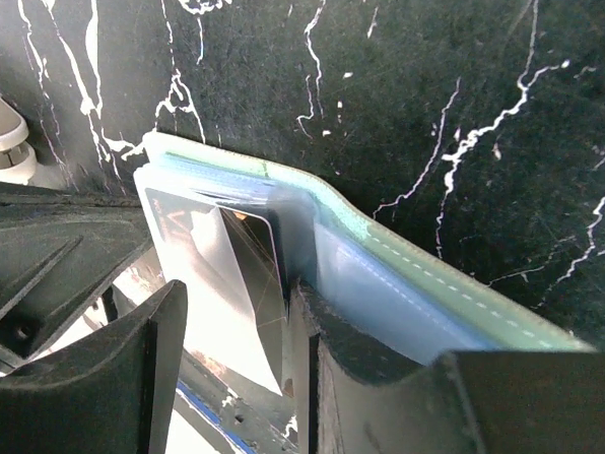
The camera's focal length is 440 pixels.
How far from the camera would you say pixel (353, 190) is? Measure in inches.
4.8
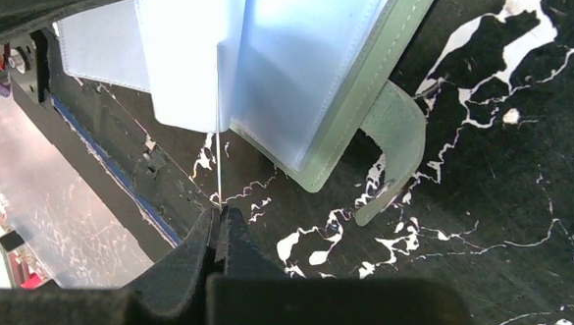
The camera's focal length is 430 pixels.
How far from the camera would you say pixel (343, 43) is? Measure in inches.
5.5
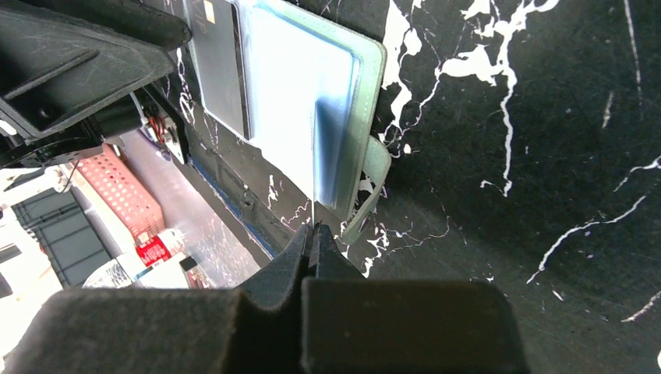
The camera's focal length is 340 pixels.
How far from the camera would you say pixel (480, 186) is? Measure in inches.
5.0
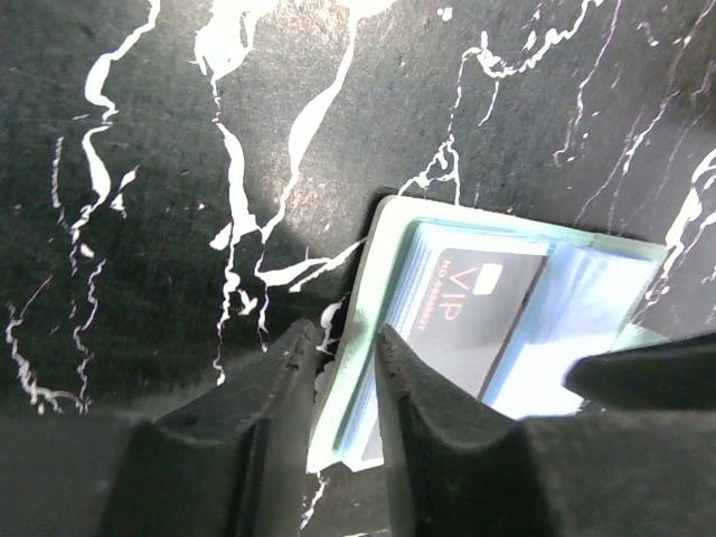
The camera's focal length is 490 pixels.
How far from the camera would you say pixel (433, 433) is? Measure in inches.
2.6
